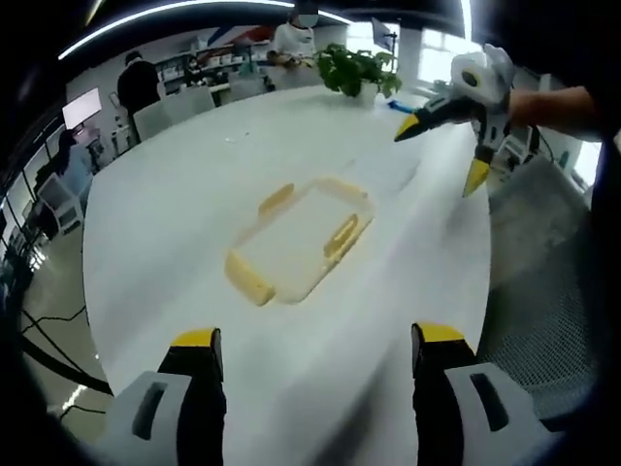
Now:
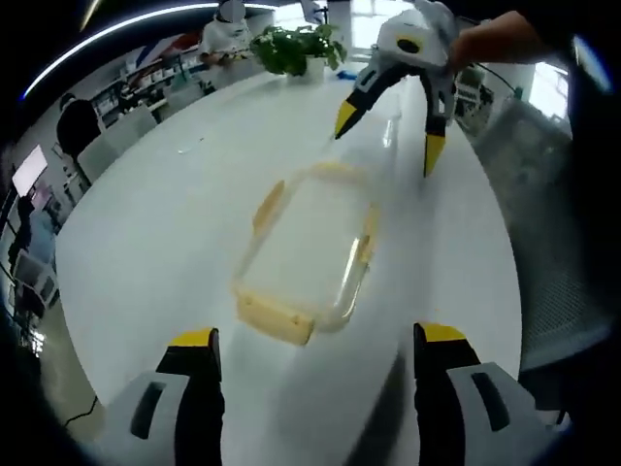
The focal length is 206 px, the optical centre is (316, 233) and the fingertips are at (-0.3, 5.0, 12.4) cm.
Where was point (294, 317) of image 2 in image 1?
[259, 282]
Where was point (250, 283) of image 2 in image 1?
[241, 252]
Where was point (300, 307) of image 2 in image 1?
[270, 278]
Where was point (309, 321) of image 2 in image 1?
[269, 288]
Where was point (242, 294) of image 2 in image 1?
[231, 256]
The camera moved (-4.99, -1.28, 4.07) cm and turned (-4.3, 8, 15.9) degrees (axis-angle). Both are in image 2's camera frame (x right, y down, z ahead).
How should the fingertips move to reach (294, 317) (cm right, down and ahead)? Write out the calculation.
In image 1: (259, 282)
Lens distortion: small
Corrected for the turn = (259, 282) rotated by (4.3, -8, -15.9) degrees = (243, 286)
Parallax in x = 243 - 294 = -51 px
Pixels from centre = 243 - 316 = -73 px
Depth = (focal length * move right - pixels from centre * move ahead) / parallax = (206 * (-4.99) - (-73) * 4.07) / (-51) = (-1027.94 - (-297.11)) / (-51) = -730.83 / (-51) = 14.3 cm
Right of the camera: about -1.7 cm
Down from the camera: about 6.3 cm
Offset = (right, down, depth) - fingertips = (-1.7, 6.3, 14.3) - (-0.3, 5.0, 12.4) = (-1.4, 1.3, 1.9) cm
Would the fingertips close on that exact spot? no
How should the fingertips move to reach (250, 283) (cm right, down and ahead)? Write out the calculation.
In image 1: (241, 252)
Lens distortion: small
Corrected for the turn = (241, 252) rotated by (4.3, -8, -15.9) degrees = (214, 262)
Parallax in x = 214 - 250 = -36 px
Pixels from centre = 214 - 316 = -102 px
Depth = (focal length * move right - pixels from centre * move ahead) / parallax = (206 * (-4.99) - (-102) * 4.07) / (-36) = (-1027.94 - (-415.14)) / (-36) = -612.8 / (-36) = 17.0 cm
Right of the camera: about -5.8 cm
Down from the camera: about 4.5 cm
Offset = (right, down, depth) - fingertips = (-5.8, 4.5, 17.0) - (-0.3, 5.0, 12.4) = (-5.5, -0.5, 4.6) cm
Would the fingertips close on that exact spot? no
